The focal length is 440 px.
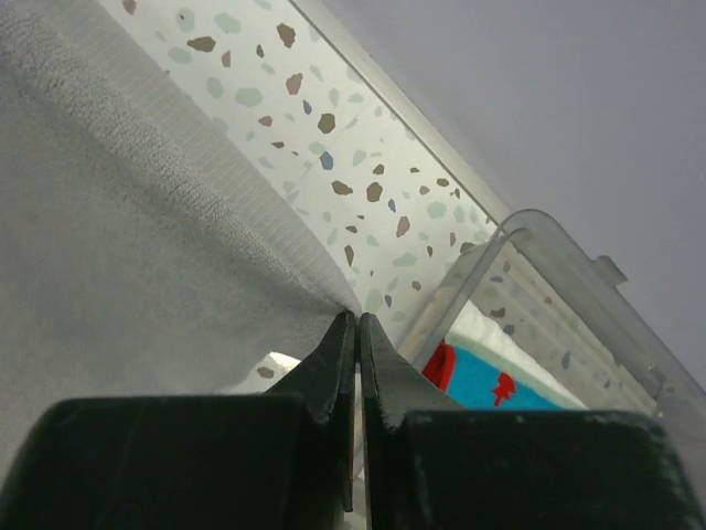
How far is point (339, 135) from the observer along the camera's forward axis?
1.220 feet

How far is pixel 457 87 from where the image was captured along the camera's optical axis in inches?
14.71

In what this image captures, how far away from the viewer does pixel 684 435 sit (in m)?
0.506

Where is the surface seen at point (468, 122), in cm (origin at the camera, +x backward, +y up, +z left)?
(-39.8, 13.8, -9.8)

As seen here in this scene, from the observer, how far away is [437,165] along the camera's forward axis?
1.355 ft

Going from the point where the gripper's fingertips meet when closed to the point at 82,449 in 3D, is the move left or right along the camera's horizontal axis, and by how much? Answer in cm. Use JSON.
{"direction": "left", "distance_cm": 1.9}

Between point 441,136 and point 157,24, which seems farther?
point 441,136

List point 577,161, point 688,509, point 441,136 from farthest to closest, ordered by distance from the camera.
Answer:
point 441,136 > point 577,161 > point 688,509

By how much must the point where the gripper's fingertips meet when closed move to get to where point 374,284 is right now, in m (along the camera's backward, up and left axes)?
(-0.232, 0.007, -0.013)

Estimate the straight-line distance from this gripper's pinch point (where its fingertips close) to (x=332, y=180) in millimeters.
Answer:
240

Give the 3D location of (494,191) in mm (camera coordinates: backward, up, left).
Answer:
(-440, 81, -135)

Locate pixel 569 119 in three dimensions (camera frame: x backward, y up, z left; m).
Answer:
(-0.333, 0.117, -0.161)

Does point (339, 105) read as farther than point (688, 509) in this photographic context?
Yes

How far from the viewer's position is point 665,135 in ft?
0.977

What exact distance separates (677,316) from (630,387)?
4.79 inches

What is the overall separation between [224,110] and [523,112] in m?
0.239

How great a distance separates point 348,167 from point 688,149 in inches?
9.87

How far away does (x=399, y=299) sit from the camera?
0.392 m

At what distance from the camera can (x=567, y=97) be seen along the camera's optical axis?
31.9cm

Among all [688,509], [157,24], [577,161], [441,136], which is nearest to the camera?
[688,509]

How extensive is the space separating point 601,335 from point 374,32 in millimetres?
399

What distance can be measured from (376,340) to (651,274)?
0.409 meters

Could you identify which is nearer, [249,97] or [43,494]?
[43,494]

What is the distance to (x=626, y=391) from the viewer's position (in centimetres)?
51.5

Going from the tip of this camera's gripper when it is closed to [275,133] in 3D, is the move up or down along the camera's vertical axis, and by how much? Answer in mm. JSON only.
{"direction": "up", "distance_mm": 130}

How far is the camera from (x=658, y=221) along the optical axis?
36.0cm

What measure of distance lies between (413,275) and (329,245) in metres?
0.085
